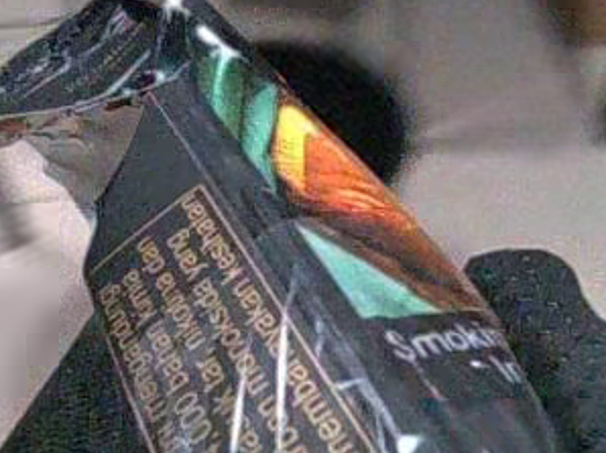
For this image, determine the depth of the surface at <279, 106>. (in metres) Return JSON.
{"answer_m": 0.07}

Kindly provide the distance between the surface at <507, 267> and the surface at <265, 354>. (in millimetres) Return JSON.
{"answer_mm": 30}

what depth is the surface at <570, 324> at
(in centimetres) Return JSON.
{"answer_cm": 7}

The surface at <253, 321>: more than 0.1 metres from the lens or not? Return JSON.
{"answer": false}

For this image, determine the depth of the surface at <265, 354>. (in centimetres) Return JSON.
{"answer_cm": 6}

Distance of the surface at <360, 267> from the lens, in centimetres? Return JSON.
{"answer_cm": 6}

